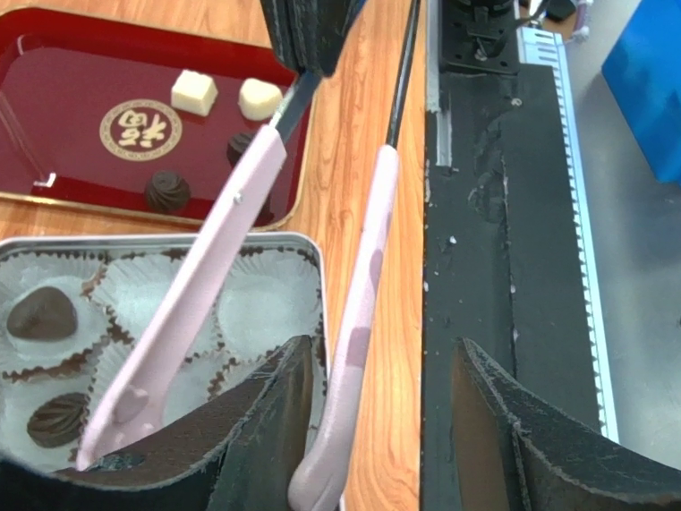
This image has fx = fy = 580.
How much distance separates the camera from the point at <362, 143> (cm)? Digits only. 45.1
Quick one: depth of the point at <338, 83> (cm)? Digits only. 47.9
Depth estimate for the point at <379, 8>, please. Report lengths in cm. Digits only. 52.8
Between the point at <174, 101> and the point at <616, 251>, what's the distance (cm)? Digits only. 34.6
